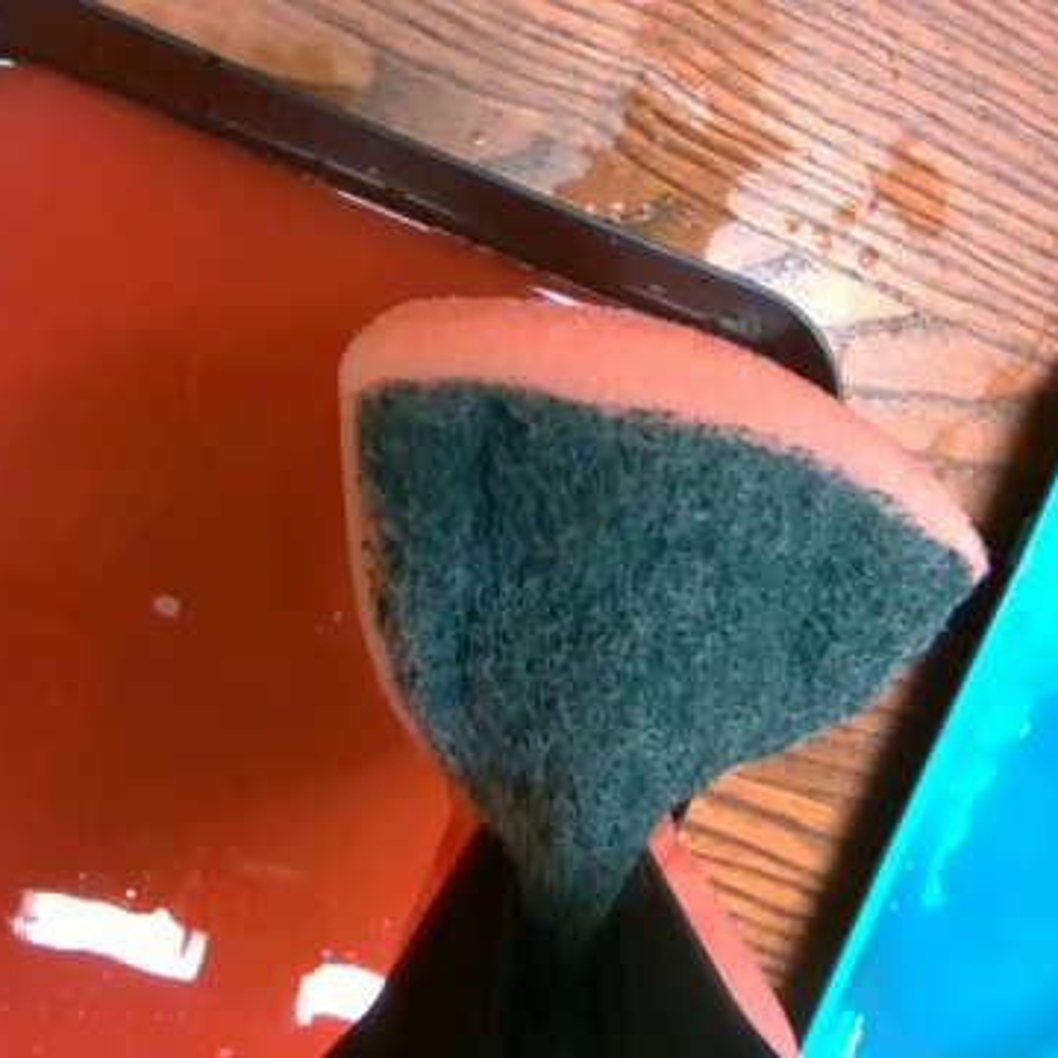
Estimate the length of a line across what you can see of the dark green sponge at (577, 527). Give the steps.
True size ~ 3.9 cm
Endpoints: (457, 379), (761, 753)
Size in the image = sqrt((761 - 457)**2 + (753 - 379)**2) = 482 px
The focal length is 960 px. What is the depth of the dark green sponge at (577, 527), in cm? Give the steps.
Depth = focal length * true size / size in the image = 960 * 3.9 / 482 = 7.8 cm
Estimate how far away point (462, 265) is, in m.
0.20
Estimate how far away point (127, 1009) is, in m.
0.22
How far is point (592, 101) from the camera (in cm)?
20.2
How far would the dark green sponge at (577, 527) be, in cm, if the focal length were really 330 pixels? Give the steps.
Depth = focal length * true size / size in the image = 330 * 3.9 / 482 = 2.7 cm
